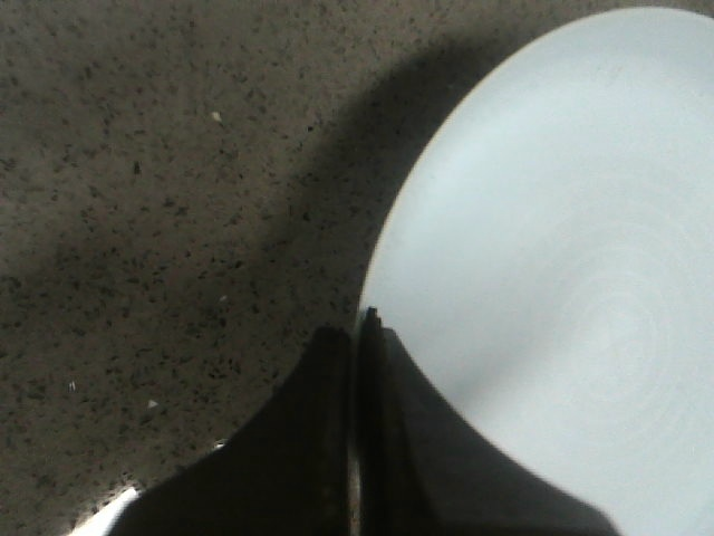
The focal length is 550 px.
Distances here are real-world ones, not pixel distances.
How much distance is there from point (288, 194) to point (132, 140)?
0.164ft

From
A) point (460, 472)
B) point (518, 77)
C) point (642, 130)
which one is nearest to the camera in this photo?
point (460, 472)

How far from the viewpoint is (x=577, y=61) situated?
0.528 ft

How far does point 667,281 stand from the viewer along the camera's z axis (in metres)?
0.190

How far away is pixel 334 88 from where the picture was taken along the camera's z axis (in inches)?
7.37

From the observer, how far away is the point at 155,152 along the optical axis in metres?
0.170

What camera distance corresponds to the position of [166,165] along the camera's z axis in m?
0.170

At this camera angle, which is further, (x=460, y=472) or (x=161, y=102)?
(x=161, y=102)

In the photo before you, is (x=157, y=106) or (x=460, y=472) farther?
(x=157, y=106)

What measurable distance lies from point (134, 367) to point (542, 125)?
0.142 m

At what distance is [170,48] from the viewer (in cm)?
17.3

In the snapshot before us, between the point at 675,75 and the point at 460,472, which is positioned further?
the point at 675,75

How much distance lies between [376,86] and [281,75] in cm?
3.3

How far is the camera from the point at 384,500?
79 millimetres

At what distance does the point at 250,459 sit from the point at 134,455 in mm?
112

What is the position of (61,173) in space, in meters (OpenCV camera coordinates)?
(-0.087, -0.020, 0.162)

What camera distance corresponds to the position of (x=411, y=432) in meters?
0.079

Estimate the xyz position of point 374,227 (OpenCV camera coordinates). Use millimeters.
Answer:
(6, -5, 186)

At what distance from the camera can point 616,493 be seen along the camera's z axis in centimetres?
18.7

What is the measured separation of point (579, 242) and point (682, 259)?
0.145ft

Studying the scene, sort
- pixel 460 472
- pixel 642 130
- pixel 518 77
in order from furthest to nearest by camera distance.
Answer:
1. pixel 642 130
2. pixel 518 77
3. pixel 460 472

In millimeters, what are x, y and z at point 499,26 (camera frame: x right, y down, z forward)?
(53, -82, 208)

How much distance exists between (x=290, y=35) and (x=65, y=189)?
0.283ft
